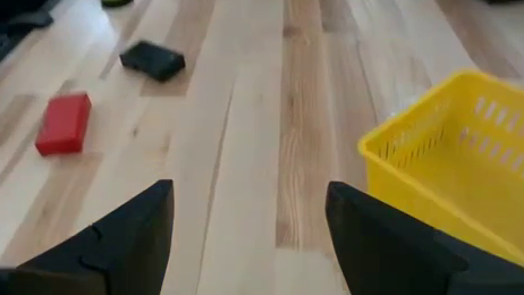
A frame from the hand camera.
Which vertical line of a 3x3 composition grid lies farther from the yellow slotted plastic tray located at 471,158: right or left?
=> Left
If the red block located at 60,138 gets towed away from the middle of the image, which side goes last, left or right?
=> Right
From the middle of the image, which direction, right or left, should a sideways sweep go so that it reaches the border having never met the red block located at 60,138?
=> Right
